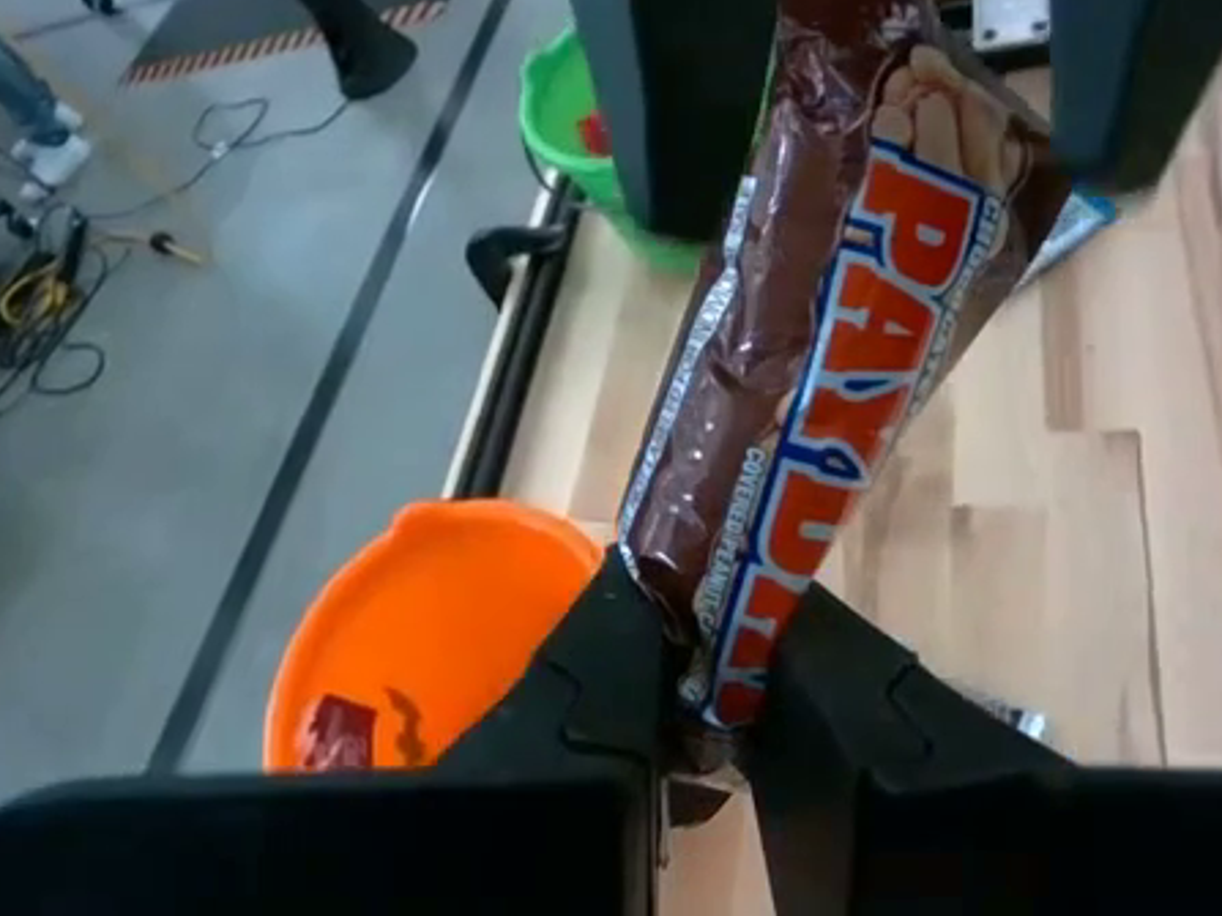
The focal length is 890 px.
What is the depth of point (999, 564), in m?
0.436
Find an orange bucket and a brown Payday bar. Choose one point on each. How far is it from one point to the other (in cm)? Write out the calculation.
Orange bucket: at (438, 608), depth ≈ 43.6 cm
Brown Payday bar: at (900, 198), depth ≈ 7.5 cm
Difference across the image ≈ 15.4 cm
Depth difference = 43.6 − 7.5 = 36.1 cm
Total distance = √(difference across the image² + depth difference²) = √(15.4² + 36.1²) = 39.2 cm
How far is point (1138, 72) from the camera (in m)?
0.066
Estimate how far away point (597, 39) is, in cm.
9.7
